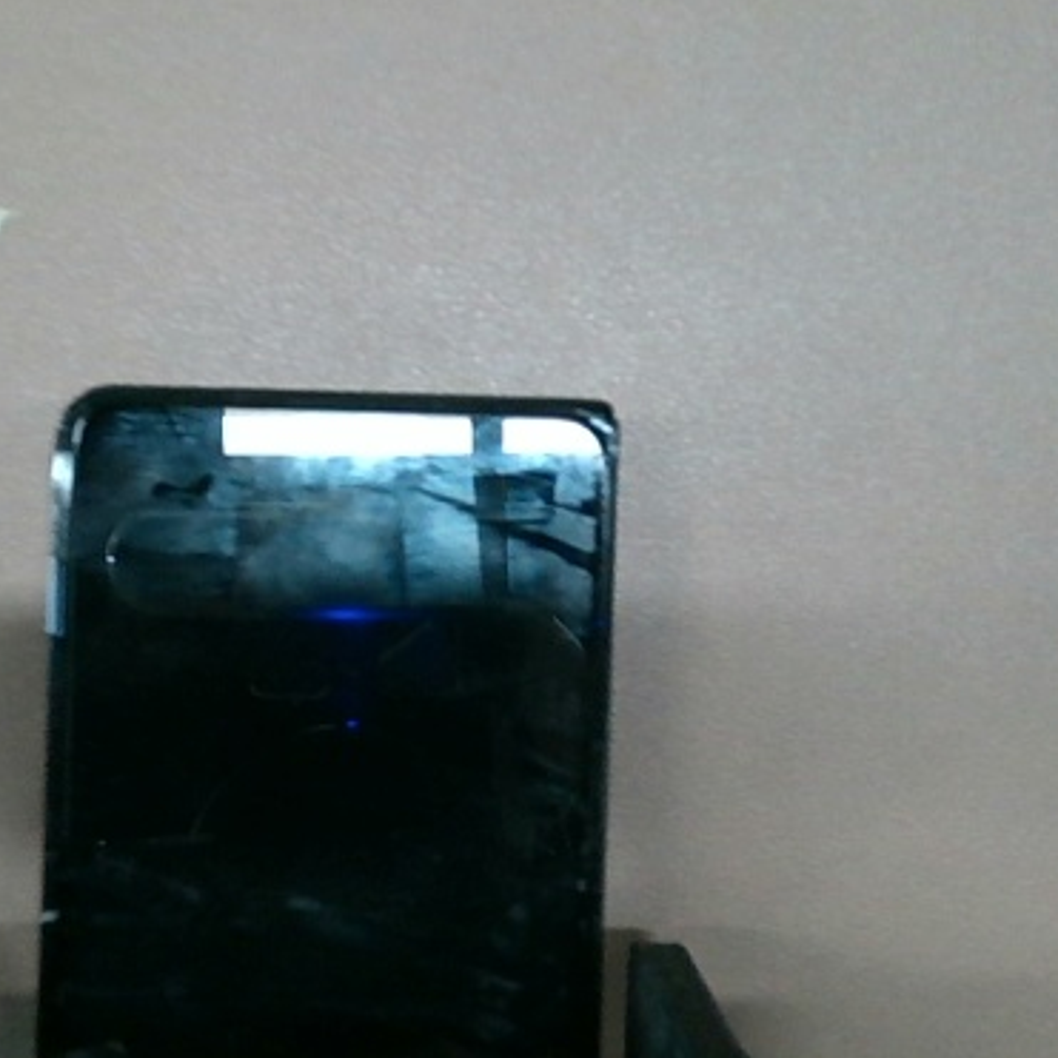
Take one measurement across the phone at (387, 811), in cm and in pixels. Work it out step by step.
True size ≈ 6.9 cm
Opposite edges: (50, 801), (603, 818)
Size in the image = √((603 − 50)² + (818 − 801)²) = 553 px
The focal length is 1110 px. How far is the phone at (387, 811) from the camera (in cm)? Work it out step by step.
Distance = focal length × true size ÷ size in the image = 1110 × 6.9 ÷ 553 = 13.8 cm
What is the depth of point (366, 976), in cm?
13.8
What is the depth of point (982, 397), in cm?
14.7
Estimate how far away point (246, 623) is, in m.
0.137
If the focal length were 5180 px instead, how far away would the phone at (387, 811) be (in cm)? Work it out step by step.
Distance = focal length × true size ÷ size in the image = 5180 × 6.9 ÷ 553 = 64.6 cm
